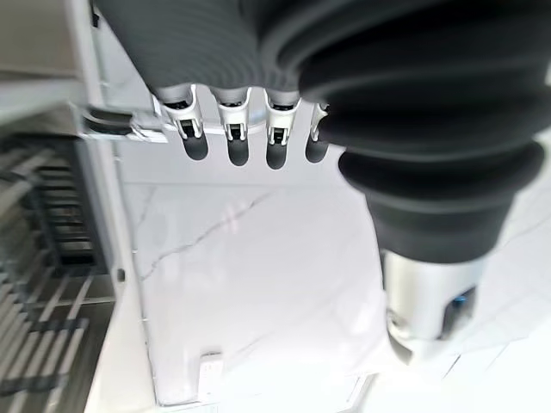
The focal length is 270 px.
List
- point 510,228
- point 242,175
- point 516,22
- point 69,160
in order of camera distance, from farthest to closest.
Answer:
point 510,228 → point 242,175 → point 69,160 → point 516,22

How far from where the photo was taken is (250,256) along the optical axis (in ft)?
2.19

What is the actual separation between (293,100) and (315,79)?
54 mm

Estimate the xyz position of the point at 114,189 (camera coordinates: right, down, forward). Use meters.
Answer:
(-0.305, -0.057, 0.494)

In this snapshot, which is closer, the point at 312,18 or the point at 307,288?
the point at 312,18

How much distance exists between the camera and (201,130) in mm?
143

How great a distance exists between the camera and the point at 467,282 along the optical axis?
2.68 inches

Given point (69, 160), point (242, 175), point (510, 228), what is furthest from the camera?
point (510, 228)

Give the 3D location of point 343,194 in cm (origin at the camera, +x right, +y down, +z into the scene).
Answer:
(15.4, -6.5, 64.7)

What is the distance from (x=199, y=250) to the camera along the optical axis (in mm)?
620

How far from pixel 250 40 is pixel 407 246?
60 millimetres

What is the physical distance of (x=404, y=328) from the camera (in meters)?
0.08

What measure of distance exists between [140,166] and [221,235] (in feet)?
0.72

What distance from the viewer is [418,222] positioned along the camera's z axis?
60 millimetres

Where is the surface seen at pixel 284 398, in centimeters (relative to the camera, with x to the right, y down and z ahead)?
(1.8, 69.4, 103.2)

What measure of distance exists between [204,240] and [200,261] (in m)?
0.06

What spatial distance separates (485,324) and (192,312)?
3.962 ft

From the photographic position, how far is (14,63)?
0.968ft

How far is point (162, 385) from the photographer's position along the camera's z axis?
31.66 inches

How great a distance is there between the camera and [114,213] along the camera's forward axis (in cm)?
50.1

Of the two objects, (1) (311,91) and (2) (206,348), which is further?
(2) (206,348)
